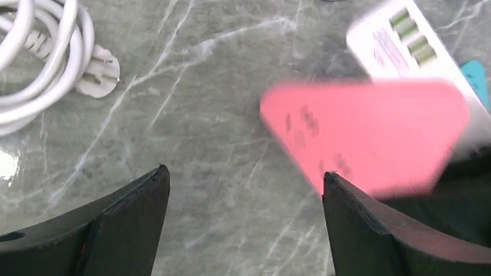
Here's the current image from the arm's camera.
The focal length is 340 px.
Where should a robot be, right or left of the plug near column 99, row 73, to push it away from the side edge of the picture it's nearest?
Left
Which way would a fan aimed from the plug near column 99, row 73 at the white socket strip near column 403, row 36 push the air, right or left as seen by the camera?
Right
